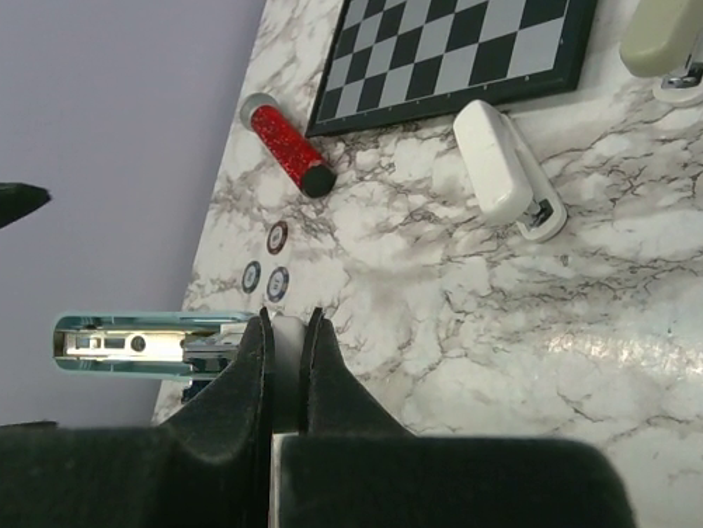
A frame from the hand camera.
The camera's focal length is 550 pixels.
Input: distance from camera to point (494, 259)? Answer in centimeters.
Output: 37.6 centimeters
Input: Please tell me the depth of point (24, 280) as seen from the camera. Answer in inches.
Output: 28.4 inches
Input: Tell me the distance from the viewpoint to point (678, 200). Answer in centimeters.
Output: 29.2 centimeters
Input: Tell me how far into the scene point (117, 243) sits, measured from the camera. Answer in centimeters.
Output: 79.1 centimeters
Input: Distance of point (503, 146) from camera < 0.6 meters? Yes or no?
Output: yes
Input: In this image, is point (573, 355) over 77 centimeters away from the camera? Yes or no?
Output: no
